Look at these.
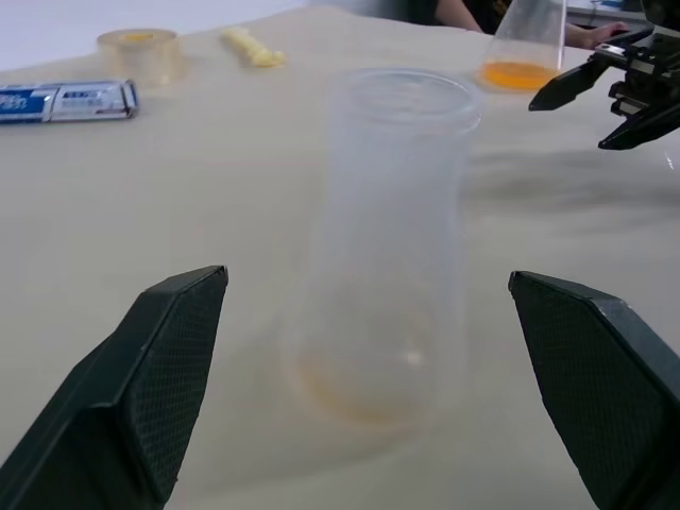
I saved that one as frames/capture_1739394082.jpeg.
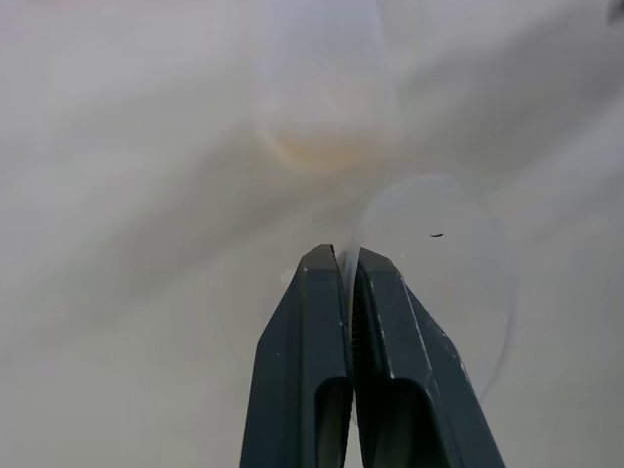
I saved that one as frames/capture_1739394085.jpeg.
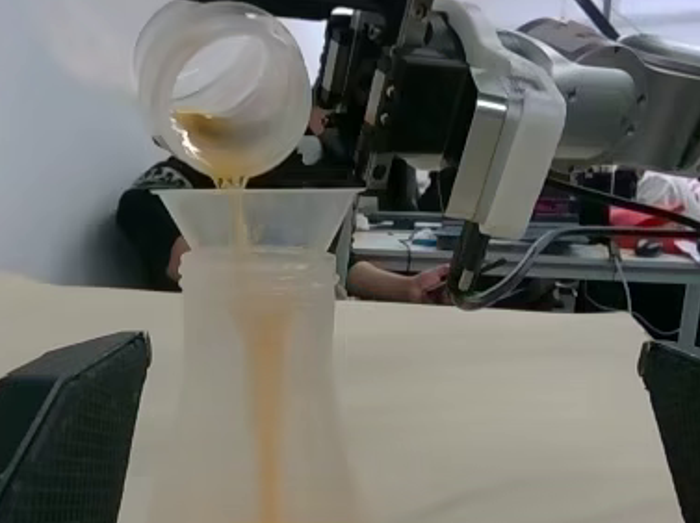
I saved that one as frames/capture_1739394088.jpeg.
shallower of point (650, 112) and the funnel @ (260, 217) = the funnel @ (260, 217)
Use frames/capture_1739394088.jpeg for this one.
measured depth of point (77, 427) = 7.3 cm
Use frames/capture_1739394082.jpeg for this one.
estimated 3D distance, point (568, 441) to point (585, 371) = 1.5 cm
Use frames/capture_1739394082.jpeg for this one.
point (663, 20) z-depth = 30.3 cm
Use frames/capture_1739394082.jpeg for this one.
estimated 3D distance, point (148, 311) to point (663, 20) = 40.1 cm
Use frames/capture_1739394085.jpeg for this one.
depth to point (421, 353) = 6.2 cm
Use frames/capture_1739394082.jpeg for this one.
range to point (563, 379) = 7.8 cm
